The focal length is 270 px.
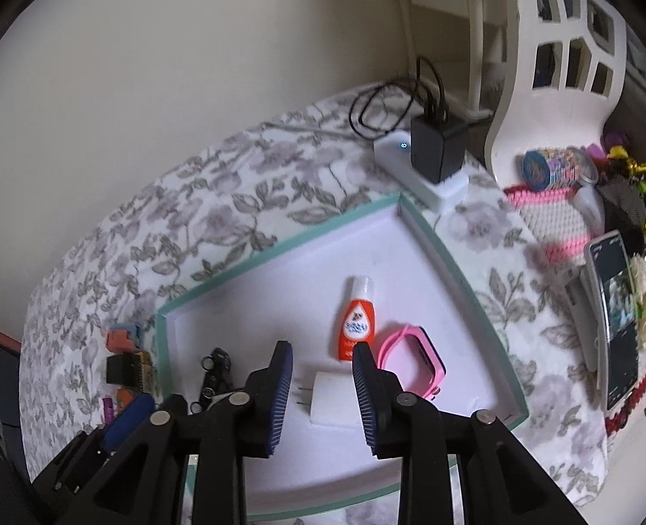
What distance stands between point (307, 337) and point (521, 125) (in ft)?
1.130

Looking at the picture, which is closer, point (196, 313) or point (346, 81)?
point (196, 313)

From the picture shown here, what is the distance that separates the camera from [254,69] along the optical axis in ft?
1.236

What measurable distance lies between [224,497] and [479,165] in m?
0.372

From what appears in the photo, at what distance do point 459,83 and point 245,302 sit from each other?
539 millimetres

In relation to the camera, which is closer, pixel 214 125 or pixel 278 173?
pixel 278 173

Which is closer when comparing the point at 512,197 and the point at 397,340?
the point at 397,340

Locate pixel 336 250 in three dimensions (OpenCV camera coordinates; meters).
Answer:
(0.013, -0.012, 0.268)

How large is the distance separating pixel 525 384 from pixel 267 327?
248mm

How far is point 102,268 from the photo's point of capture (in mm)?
383

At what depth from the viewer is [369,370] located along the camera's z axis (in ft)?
0.296

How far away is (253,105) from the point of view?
43.0 centimetres

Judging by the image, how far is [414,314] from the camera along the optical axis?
0.220 metres

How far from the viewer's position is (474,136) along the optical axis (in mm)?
312

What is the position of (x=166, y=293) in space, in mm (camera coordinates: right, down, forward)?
(-204, 37, 303)

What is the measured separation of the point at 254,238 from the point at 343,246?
0.107 metres

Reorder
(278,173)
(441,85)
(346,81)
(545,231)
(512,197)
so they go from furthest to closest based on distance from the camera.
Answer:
(346,81)
(278,173)
(512,197)
(545,231)
(441,85)

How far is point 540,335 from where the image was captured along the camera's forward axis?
179 mm

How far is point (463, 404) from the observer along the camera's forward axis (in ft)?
0.568

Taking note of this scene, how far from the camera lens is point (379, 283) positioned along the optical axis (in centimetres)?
24.1

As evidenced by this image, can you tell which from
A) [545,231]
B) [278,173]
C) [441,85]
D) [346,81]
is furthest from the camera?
[346,81]

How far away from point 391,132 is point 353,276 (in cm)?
23.1

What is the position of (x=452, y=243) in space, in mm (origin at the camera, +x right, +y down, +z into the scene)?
(129, -20, 244)
